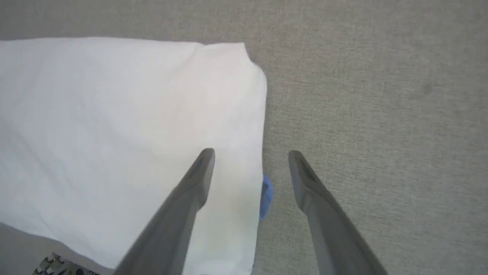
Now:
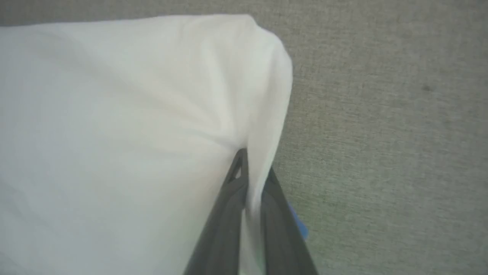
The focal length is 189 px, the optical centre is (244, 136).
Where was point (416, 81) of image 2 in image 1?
[428, 79]
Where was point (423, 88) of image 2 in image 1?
[434, 84]
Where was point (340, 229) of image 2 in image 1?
[370, 201]
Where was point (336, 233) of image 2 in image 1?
[367, 205]
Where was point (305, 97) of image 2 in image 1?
[338, 92]
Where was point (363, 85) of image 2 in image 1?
[385, 83]
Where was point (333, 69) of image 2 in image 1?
[360, 70]
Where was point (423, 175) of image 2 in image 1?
[439, 155]
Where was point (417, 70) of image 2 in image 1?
[429, 71]
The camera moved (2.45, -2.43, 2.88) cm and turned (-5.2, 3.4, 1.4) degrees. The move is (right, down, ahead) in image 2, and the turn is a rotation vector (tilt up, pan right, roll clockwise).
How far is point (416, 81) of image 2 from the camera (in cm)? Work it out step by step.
Same point in image 1: (428, 79)
Lens distortion: too large to triangulate
Estimated depth ≈ 10.6 cm
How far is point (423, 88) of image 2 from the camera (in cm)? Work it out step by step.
Same point in image 1: (434, 84)
Lens distortion: too large to triangulate
Estimated depth ≈ 10.6 cm
